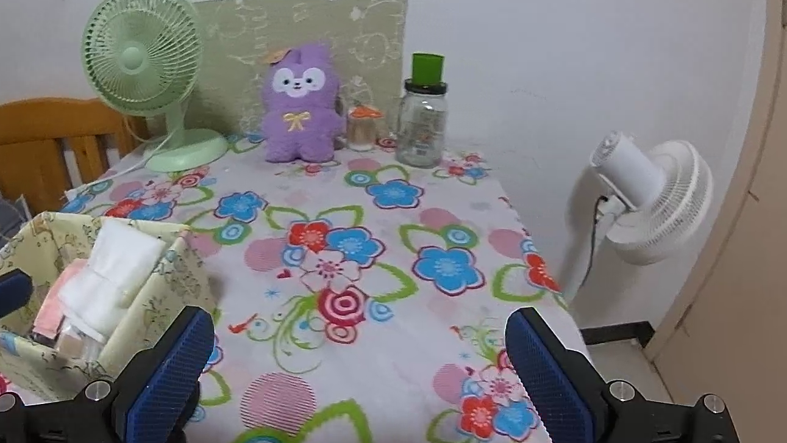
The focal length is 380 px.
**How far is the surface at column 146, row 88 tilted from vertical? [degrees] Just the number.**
18

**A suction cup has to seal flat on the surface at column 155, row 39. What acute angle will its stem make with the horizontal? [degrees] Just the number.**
6

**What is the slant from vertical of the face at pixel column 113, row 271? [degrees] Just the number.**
70

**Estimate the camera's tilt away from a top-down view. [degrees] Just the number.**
57

